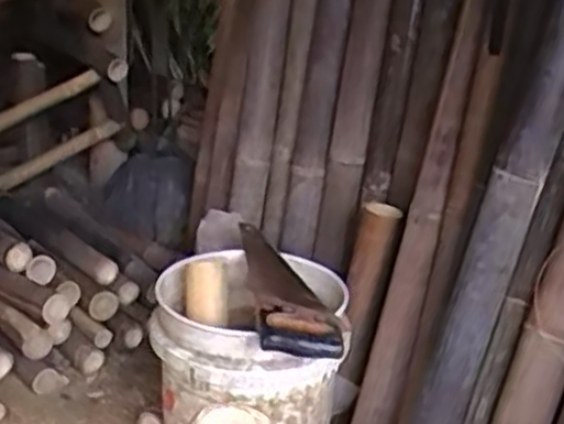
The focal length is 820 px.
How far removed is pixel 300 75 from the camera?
5.291ft

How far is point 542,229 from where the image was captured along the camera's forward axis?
102.5 cm

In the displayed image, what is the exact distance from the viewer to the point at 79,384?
5.379 feet

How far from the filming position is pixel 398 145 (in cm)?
143.1

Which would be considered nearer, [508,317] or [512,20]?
[508,317]

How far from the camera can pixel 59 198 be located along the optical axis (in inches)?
79.03

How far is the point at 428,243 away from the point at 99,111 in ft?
4.95

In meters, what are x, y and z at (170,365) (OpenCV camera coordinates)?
(-0.165, 0.227, 1.204)

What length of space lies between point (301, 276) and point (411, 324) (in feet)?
0.63

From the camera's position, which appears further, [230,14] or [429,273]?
[230,14]

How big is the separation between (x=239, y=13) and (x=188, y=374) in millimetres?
842

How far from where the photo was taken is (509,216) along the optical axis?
101.6 cm

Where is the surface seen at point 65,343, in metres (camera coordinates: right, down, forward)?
(-0.456, 0.275, 1.700)

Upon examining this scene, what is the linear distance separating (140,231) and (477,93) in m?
0.99

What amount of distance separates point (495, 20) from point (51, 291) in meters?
0.93

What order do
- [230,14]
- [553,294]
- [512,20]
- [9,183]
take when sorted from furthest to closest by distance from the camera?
[9,183], [230,14], [512,20], [553,294]

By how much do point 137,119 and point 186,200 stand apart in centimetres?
63.2

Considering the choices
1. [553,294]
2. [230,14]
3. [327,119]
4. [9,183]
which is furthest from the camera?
[9,183]

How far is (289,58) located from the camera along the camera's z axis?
1625 mm

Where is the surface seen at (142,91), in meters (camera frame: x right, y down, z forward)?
(-0.426, -0.364, 2.514)

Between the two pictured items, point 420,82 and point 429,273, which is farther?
point 420,82

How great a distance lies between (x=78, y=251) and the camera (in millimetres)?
1760

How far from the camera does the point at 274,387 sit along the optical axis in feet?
3.87
